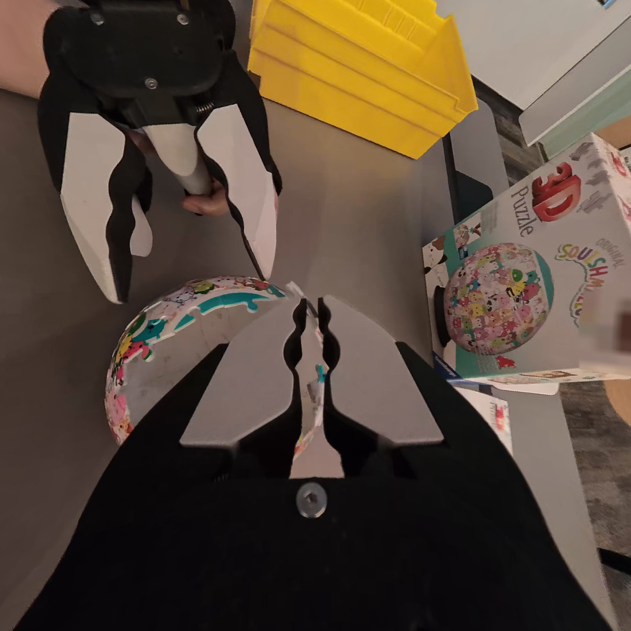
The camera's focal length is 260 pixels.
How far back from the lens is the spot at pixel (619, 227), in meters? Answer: 0.195 m
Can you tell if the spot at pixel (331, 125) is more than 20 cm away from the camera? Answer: Yes
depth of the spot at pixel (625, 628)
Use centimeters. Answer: 125.3 cm
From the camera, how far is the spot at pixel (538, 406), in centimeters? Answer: 38.7 cm
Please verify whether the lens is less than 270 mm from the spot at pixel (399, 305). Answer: No
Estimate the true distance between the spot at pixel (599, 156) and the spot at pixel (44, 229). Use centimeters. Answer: 45.0 cm
